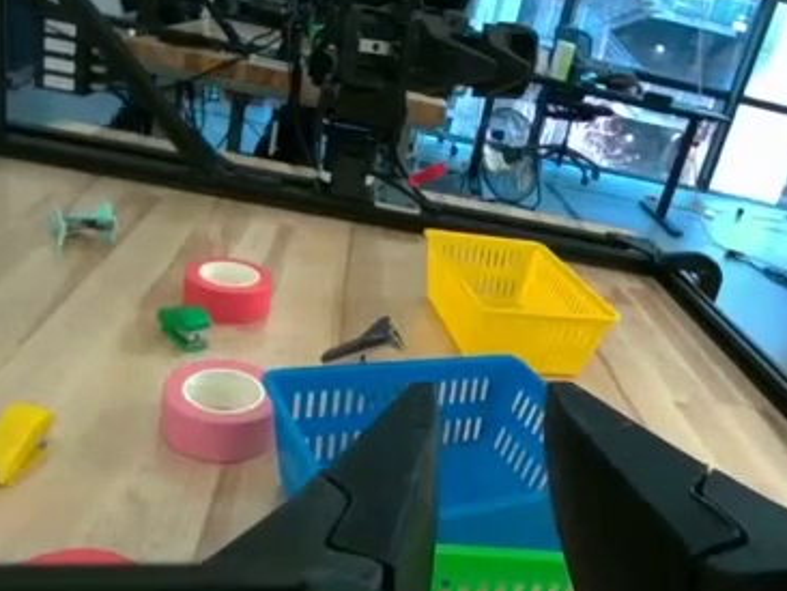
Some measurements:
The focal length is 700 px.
Edge to edge, the red roll located at x=231, y=284 spans 6.0cm.
The depth of the blue basket located at x=330, y=400 is 35.5cm.
The camera depth at the red roll located at x=231, y=284 is 49.1cm.
